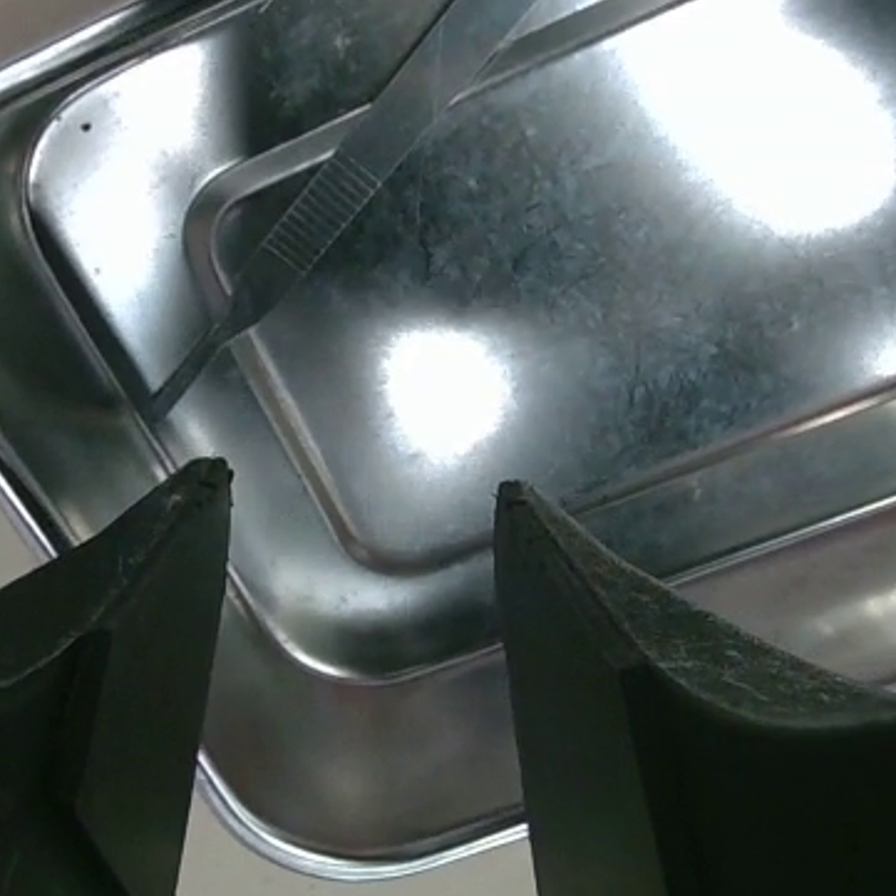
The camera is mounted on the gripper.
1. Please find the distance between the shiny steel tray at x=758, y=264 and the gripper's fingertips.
8.9 cm
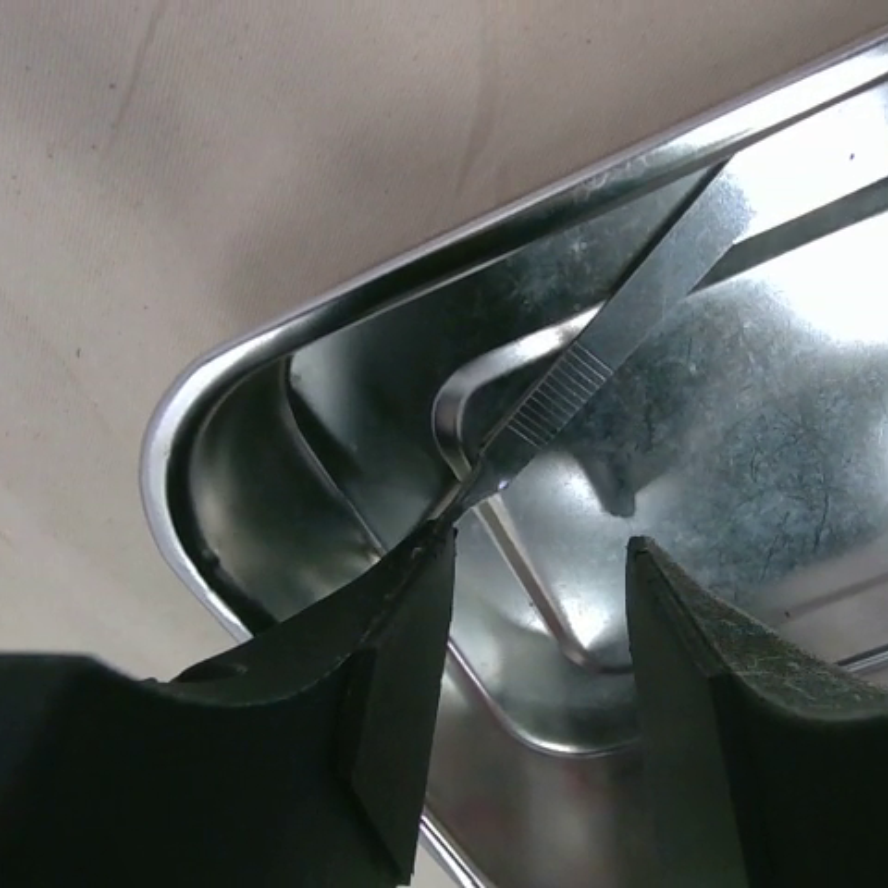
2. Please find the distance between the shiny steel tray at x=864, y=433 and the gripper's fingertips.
7.4 cm
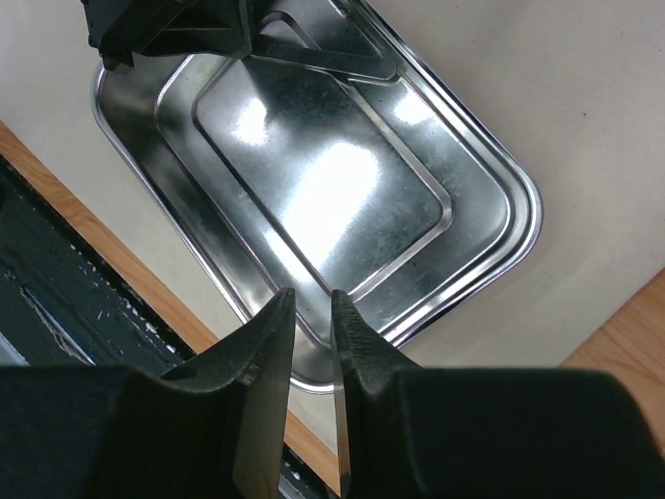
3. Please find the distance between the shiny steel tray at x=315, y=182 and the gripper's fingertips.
11.8 cm
